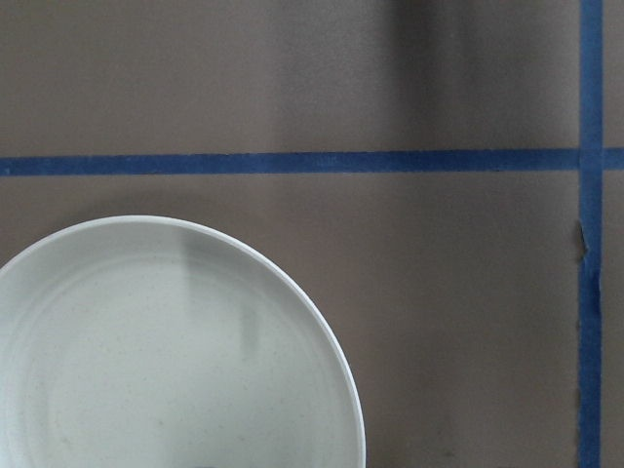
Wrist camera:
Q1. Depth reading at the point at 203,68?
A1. 8.8 inches

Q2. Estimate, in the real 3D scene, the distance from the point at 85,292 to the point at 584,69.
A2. 10.3 inches

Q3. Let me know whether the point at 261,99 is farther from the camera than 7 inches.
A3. yes

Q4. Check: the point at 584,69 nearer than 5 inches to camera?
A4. no

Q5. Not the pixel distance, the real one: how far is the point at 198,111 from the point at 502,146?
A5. 5.8 inches

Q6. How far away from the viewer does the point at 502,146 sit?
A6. 8.3 inches

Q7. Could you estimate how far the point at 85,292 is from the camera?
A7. 8.8 inches

